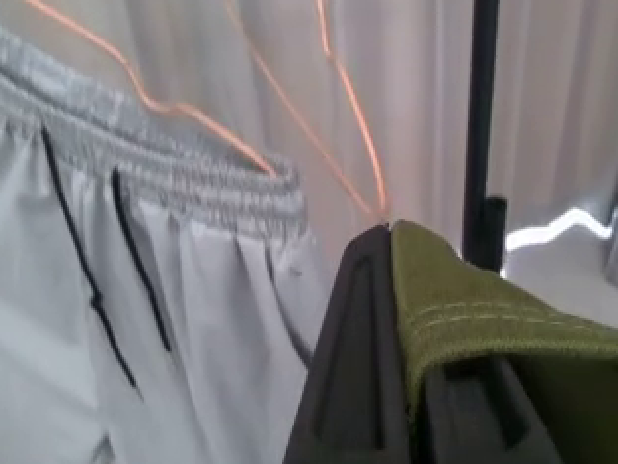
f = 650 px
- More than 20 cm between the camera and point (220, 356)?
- Yes.
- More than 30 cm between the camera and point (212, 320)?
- Yes.
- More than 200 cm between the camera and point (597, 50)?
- No.
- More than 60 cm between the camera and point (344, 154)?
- Yes.
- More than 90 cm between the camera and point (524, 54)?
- Yes.
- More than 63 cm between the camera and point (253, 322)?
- No.
